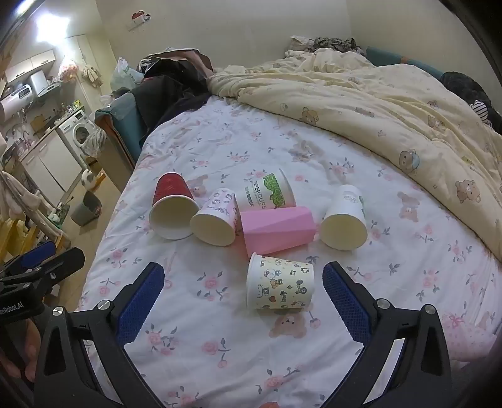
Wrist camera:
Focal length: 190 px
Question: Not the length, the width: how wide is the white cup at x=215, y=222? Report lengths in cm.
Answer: 7.9

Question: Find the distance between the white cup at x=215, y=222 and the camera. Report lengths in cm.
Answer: 26.7

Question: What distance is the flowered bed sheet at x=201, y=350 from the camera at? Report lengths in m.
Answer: 0.191

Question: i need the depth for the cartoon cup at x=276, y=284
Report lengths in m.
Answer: 0.187

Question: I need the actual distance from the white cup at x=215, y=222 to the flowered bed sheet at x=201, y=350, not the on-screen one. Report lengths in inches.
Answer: 7.0

